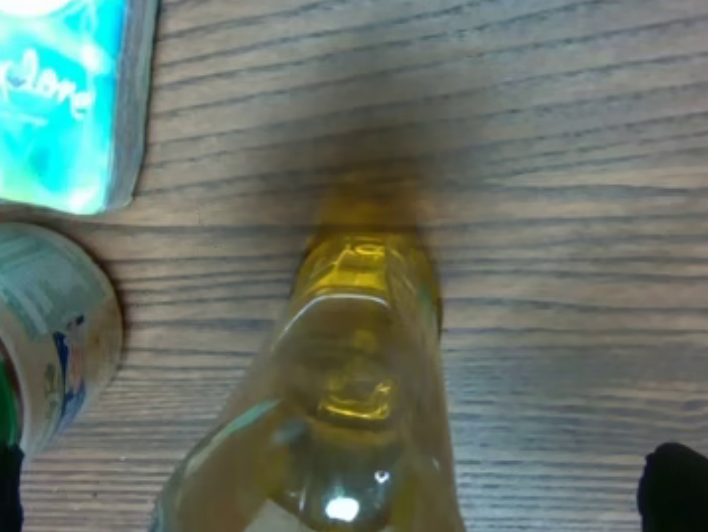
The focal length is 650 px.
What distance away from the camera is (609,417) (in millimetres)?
203

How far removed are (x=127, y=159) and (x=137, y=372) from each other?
7.3cm

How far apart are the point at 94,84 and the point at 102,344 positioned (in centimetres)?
7.6

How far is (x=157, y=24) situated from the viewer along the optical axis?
18.5cm

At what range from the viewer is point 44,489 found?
229 mm

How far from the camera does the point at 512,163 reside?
18.6cm

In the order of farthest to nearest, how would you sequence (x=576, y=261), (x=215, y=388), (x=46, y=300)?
(x=215, y=388)
(x=576, y=261)
(x=46, y=300)

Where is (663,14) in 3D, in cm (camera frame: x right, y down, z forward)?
(8.5, -6.9, 17.3)

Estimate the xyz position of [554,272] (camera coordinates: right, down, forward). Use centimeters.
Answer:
(6.0, 0.2, 19.3)

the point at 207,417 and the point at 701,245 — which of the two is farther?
the point at 207,417

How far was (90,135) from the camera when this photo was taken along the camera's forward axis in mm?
168

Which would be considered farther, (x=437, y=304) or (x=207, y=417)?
(x=207, y=417)

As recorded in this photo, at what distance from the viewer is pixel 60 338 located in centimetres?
16.9

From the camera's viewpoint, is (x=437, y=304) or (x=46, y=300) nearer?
(x=46, y=300)

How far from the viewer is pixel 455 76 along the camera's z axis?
0.182 metres

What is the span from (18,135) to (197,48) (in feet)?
0.181

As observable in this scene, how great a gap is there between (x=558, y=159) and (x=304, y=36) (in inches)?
3.21

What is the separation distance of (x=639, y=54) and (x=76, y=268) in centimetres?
17.3

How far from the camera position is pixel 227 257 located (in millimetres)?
201

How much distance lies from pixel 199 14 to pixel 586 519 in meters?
0.198

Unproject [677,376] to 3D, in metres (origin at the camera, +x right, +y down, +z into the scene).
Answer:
(0.098, 0.033, 0.197)

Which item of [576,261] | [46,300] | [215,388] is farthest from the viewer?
[215,388]

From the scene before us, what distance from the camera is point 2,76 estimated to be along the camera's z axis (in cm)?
16.5
